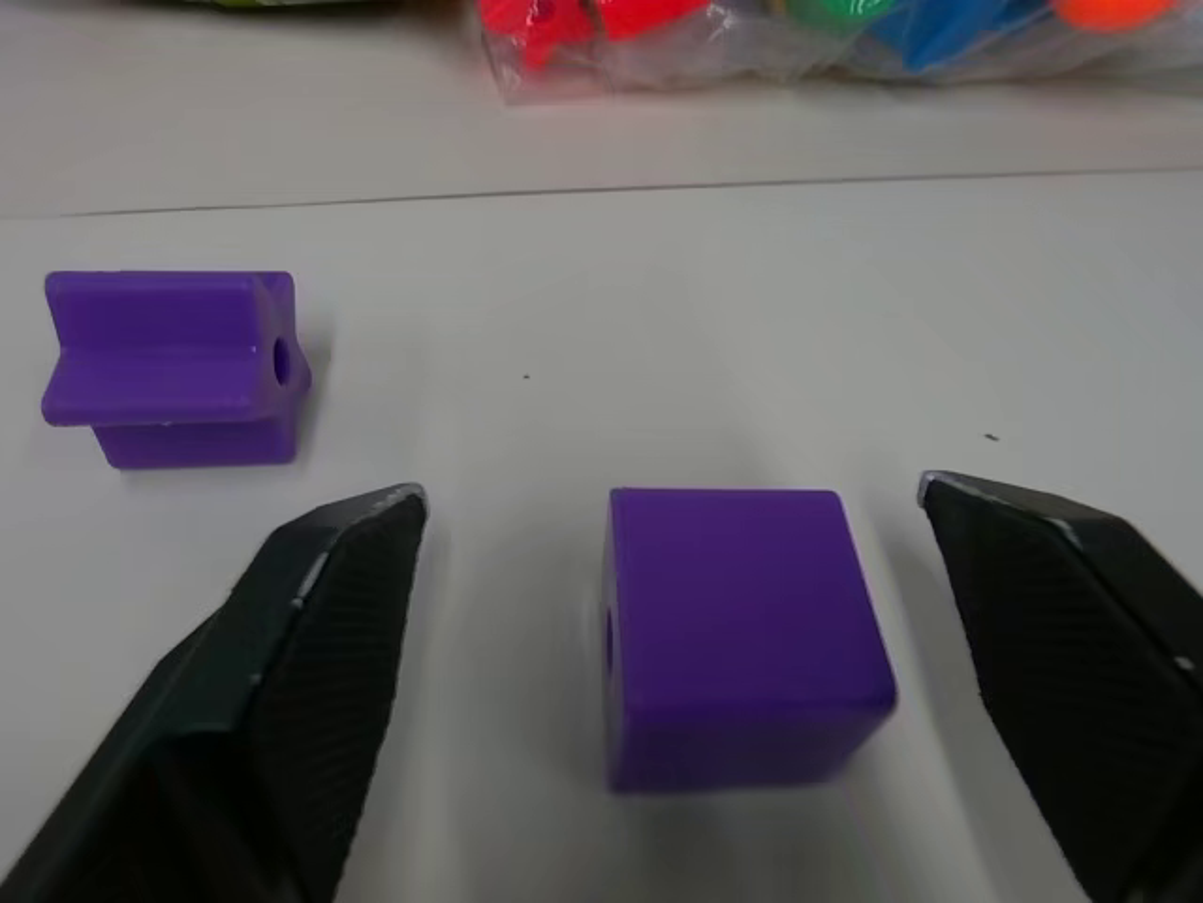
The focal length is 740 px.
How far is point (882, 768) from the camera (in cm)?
10.1
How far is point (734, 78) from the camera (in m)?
0.248
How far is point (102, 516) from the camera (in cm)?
12.2
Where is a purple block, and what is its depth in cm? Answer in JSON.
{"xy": [743, 636], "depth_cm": 8.4}
